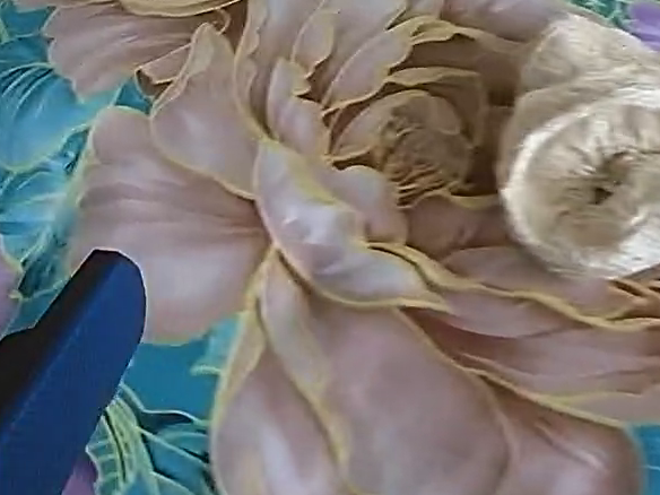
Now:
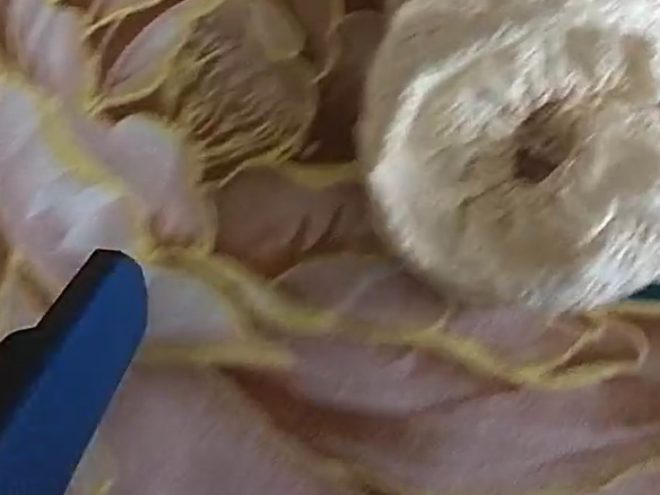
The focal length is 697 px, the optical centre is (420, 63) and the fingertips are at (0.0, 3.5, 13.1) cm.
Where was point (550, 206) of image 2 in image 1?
[608, 214]
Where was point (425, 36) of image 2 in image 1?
[535, 114]
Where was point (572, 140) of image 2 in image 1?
[624, 176]
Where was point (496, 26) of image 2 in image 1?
[576, 106]
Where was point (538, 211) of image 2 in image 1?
[601, 218]
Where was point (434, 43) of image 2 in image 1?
[539, 117]
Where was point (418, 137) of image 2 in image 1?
[531, 173]
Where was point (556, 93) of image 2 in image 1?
[616, 148]
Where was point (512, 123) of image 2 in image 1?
[590, 168]
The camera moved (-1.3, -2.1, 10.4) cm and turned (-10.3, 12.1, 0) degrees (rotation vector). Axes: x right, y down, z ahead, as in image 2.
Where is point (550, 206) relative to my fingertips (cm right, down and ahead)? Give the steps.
Match in image 1: (608, 214)
Lens distortion: small
Without the rotation = (608, 214) rotated by (10.3, -12.1, 0) degrees = (454, 83)
Shift in y = 83 - 206 = -123 px
Pixels from centre = 83 - 63 = 20 px
Depth = (focal length * move down - pixels from centre * move ahead) / shift = (697 * (-2.1) - 20 * 10.4) / (-123) = (-1463.7 - 208) / (-123) = -1671.7 / (-123) = 13.6 cm
Right of the camera = (x - centre x) * depth / focal length = (550 - 420) * 13.6 / 697 = 2.5 cm
Down from the camera = (y - centre y) * depth / focal length = (206 - 63) * 13.6 / 697 = 2.8 cm
Offset = (right, down, depth) - fingertips = (2.5, 2.8, 13.6) - (0.0, 3.5, 13.1) = (2.5, -0.7, 0.5) cm
Between the fingers? maybe
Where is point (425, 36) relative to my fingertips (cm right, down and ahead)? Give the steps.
Match in image 1: (535, 114)
Lens distortion: small
Without the rotation = (535, 114) rotated by (10.3, -12.1, 0) degrees = (386, -12)
Shift in y = -12 - 36 = -48 px
Pixels from centre = -12 - 63 = -75 px
Depth = (focal length * move down - pixels from centre * move ahead) / shift = (697 * (-2.1) - (-75) * 10.4) / (-48) = (-1463.7 - (-780)) / (-48) = -683.7 / (-48) = 14.2 cm
Right of the camera = (x - centre x) * depth / focal length = (425 - 420) * 14.2 / 697 = 0.1 cm
Down from the camera = (y - centre y) * depth / focal length = (36 - 63) * 14.2 / 697 = -0.6 cm
Offset = (right, down, depth) - fingertips = (0.1, -0.6, 14.2) - (0.0, 3.5, 13.1) = (0.1, -4.1, 1.1) cm
Between the fingers? no
